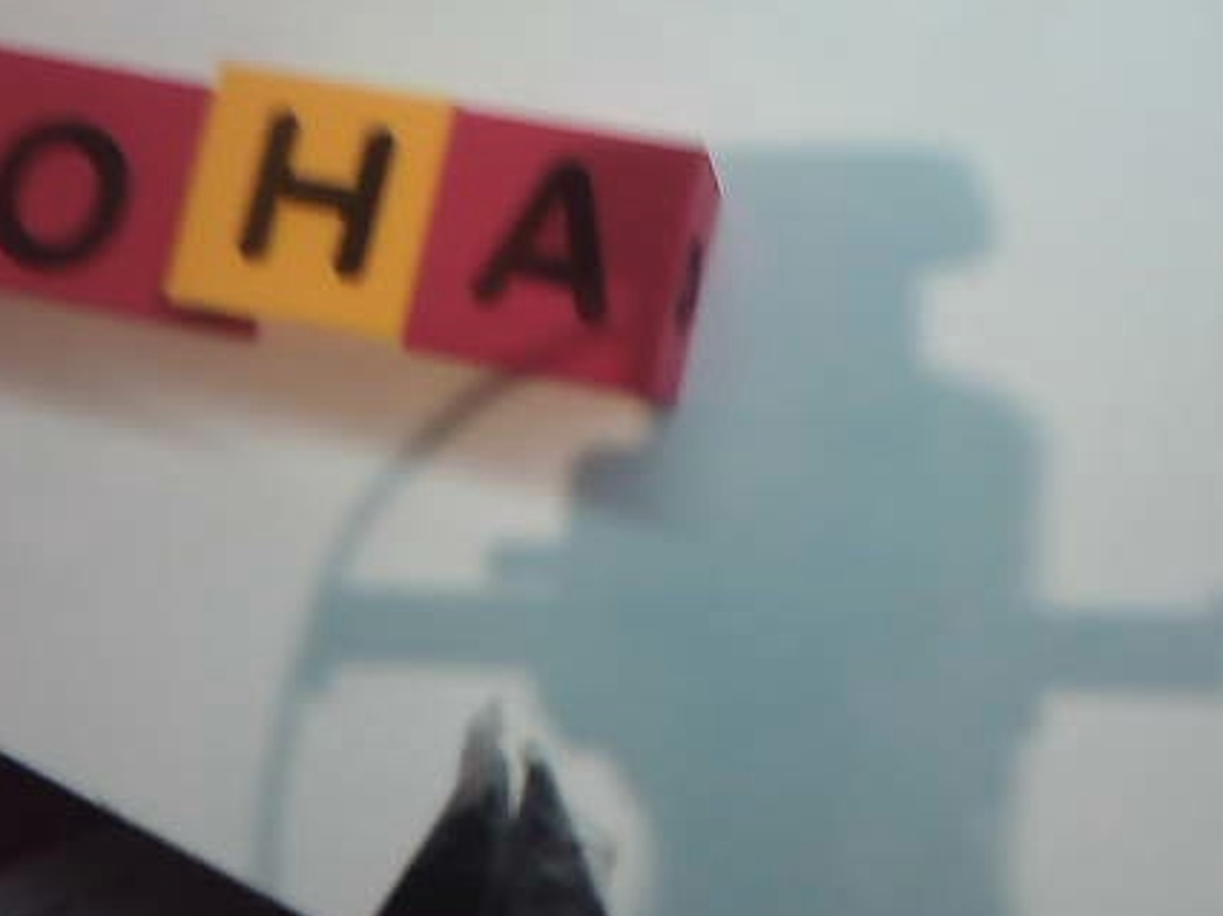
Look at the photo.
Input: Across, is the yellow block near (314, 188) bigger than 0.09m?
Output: Nope
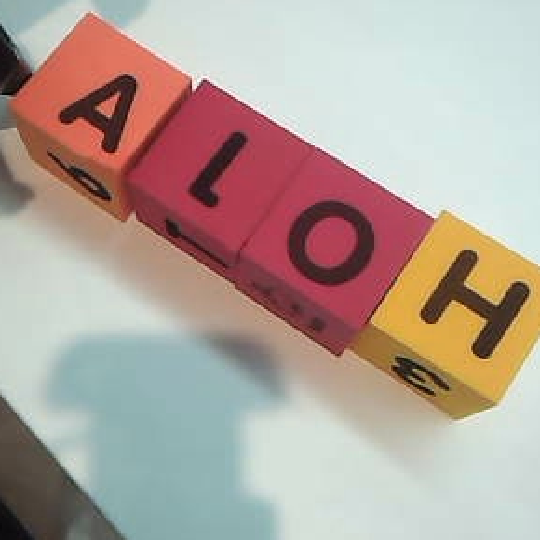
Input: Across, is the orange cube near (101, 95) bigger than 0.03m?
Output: Yep
